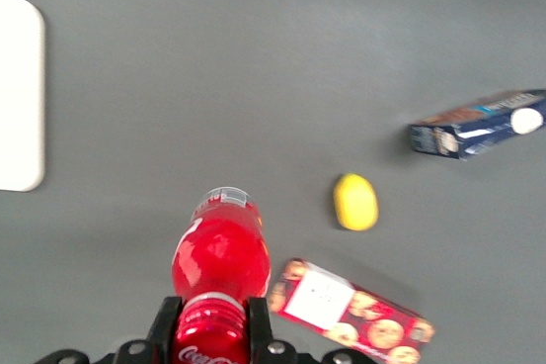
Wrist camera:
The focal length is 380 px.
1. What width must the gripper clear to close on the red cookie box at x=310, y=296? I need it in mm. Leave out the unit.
89
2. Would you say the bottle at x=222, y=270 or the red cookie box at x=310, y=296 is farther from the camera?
red cookie box
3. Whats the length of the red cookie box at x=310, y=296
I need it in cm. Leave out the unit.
24.9
